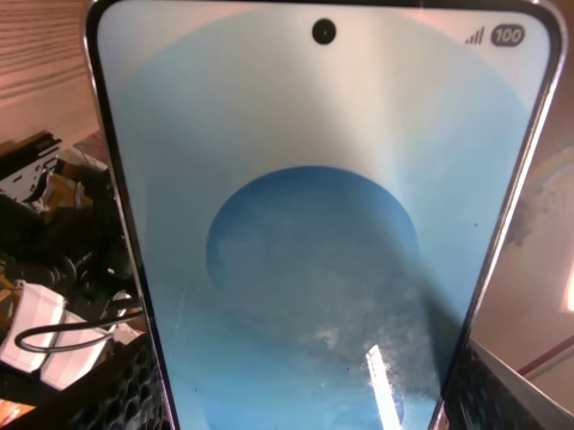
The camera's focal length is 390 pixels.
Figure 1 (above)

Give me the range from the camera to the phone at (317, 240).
Roughly 7.4 centimeters.

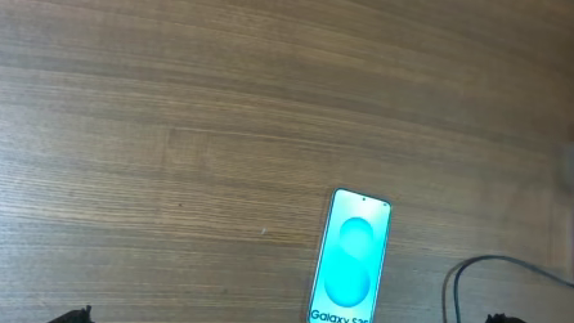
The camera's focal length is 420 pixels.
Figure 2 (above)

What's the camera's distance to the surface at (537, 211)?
Roughly 52.0 centimeters.

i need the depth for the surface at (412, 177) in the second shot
Roughly 48.1 centimeters.

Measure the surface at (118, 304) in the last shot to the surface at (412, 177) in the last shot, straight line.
Roughly 33.7 centimeters.

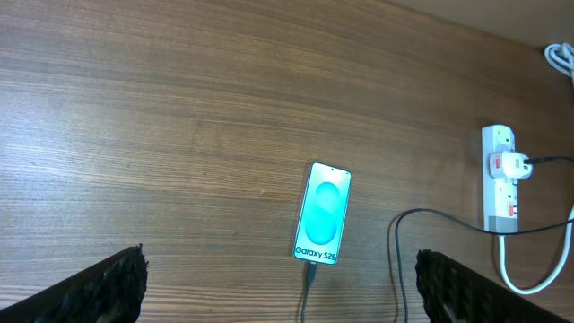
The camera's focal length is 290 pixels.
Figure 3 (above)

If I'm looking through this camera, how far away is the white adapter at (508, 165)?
Roughly 50.4 centimeters.

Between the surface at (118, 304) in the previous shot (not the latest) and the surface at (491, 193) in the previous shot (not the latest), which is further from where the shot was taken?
The surface at (491, 193) in the previous shot (not the latest).

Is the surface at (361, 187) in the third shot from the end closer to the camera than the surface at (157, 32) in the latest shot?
Yes.

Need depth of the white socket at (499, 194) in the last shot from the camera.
Roughly 52.8 centimeters.

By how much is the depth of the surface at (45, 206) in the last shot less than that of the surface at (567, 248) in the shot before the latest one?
17.6 centimeters.

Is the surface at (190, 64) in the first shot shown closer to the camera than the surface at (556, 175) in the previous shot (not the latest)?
Yes.

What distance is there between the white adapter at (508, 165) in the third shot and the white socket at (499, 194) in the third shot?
Roughly 5.8 centimeters.

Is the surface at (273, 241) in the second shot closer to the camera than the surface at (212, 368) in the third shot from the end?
No.

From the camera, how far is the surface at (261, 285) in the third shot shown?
Roughly 40.5 centimeters.

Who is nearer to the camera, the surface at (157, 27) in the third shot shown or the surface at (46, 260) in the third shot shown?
The surface at (46, 260) in the third shot shown.

